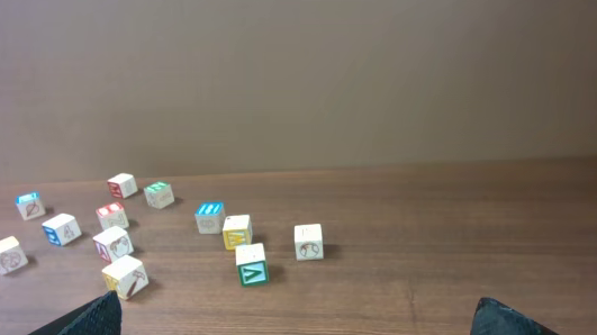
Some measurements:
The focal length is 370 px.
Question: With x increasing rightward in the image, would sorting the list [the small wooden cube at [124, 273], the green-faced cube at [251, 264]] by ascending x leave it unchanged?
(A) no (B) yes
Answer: (B) yes

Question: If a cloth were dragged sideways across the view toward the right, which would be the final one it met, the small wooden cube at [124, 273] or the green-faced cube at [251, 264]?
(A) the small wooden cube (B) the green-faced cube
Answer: (B) the green-faced cube

